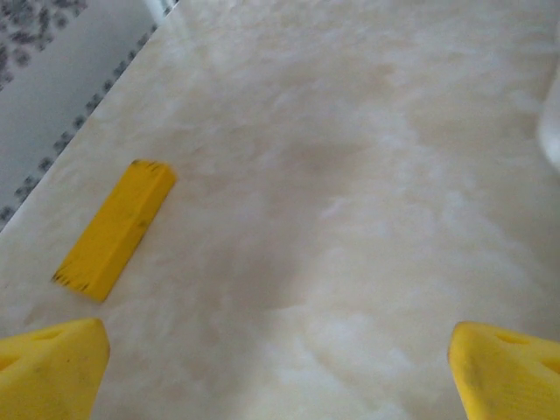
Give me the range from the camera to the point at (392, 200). 18.7 cm
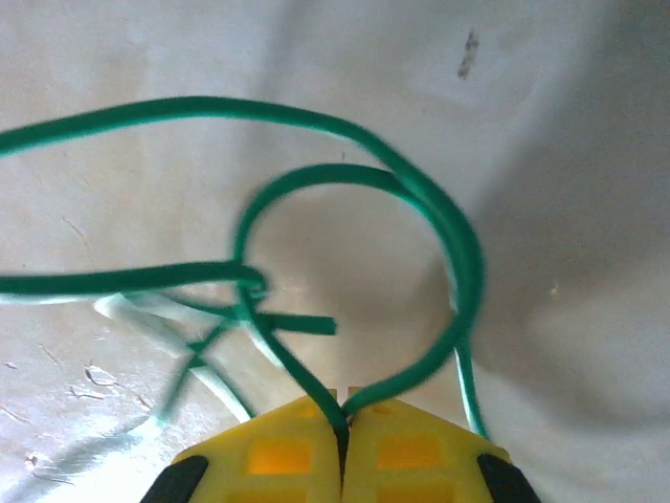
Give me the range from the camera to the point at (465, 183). 7.4 cm
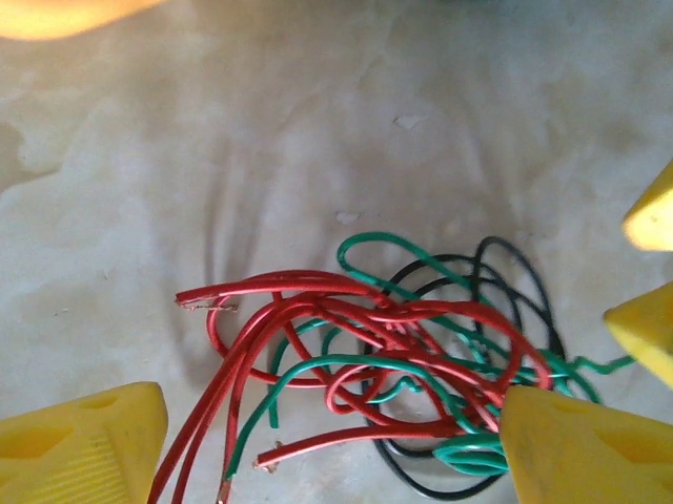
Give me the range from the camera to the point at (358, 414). 15.8 cm
